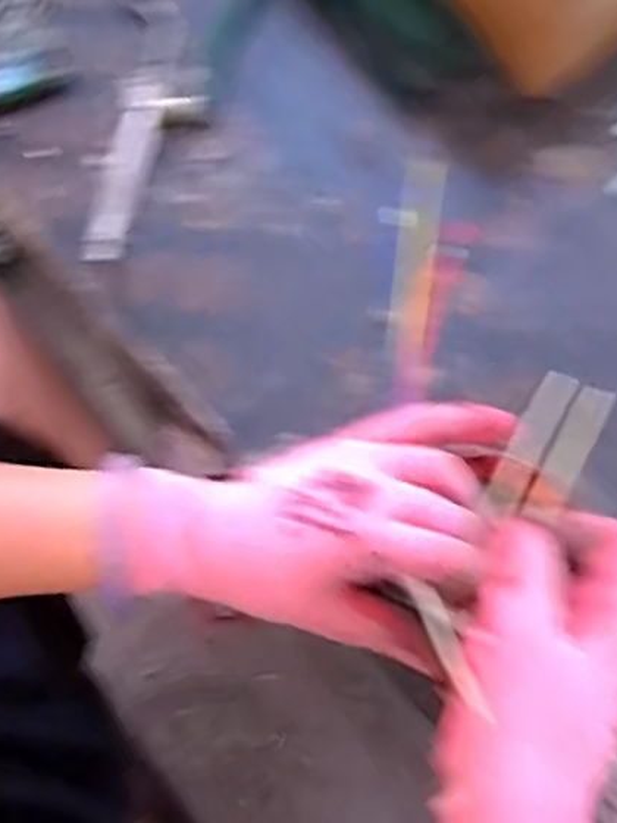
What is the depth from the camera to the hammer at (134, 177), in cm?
45.4
